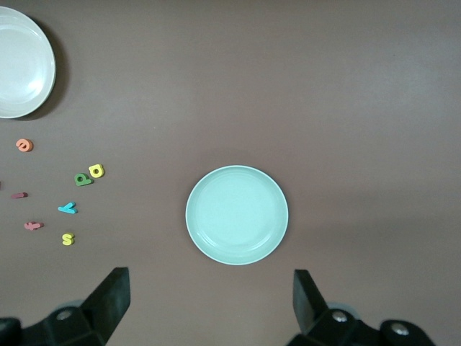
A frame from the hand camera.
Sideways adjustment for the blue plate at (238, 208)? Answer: 0.026 metres to the right or so.
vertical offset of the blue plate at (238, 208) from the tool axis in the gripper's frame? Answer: Go 0.054 metres down.
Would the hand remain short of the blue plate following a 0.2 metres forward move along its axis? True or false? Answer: True.
